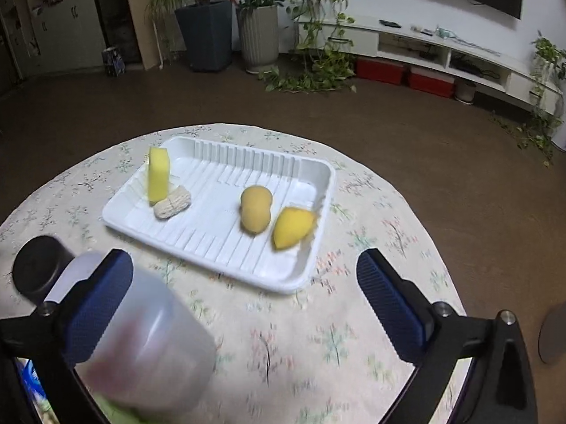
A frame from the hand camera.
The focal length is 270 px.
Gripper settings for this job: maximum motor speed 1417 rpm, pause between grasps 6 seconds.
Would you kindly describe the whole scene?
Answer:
A gripper reaches over a table with a pale, patterned cloth, where a ridged white tray holds a few small yellow, tan and whitish objects. A cloudy plastic container is near the left gripper finger. Behind the table are a brown floor, potted plants and a low white cabinet.
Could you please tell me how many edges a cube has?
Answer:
12 edges
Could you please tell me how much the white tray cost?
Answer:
The photo can't show that.
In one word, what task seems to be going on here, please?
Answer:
Sorting
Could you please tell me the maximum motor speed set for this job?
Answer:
1417 rpm
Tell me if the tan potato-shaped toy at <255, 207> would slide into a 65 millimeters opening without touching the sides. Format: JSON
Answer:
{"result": true}
